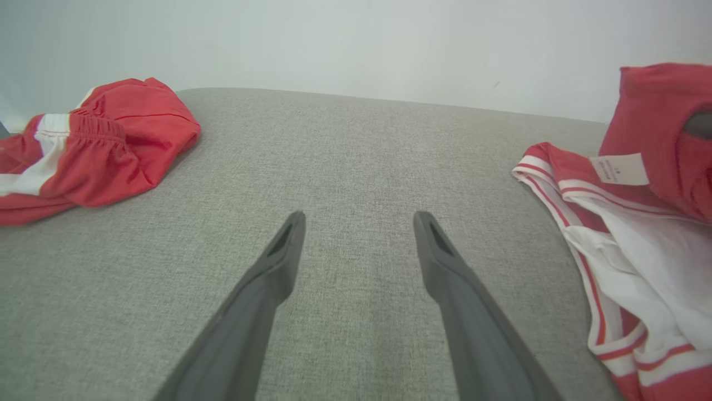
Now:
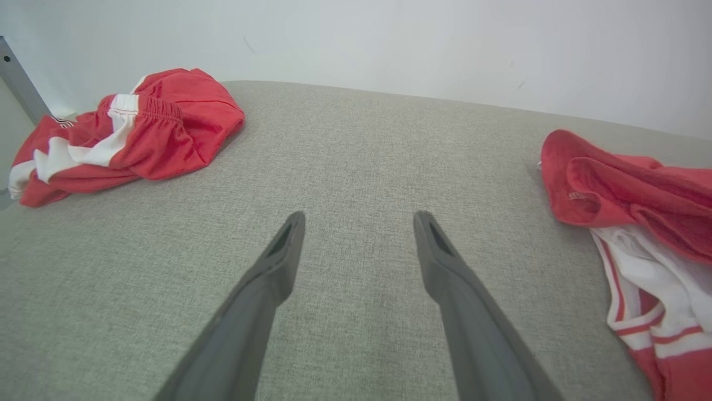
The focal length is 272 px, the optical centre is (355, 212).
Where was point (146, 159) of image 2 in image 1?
[82, 184]
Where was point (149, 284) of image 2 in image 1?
[81, 331]
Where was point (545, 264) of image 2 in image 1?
[522, 283]
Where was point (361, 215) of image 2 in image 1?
[323, 238]
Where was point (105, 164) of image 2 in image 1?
[36, 192]
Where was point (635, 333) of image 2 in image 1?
[617, 357]
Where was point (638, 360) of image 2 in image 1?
[622, 387]
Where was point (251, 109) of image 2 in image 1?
[210, 120]
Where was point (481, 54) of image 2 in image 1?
[455, 55]
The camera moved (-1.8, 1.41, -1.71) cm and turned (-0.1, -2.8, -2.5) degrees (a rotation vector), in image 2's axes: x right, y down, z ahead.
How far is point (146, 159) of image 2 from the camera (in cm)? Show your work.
Same point in image 1: (82, 184)
Lens distortion: too large to triangulate
Depth ≈ 21.1 cm
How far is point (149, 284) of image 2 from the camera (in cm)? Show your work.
Same point in image 1: (81, 331)
Lens distortion: too large to triangulate
Depth ≈ 16.6 cm
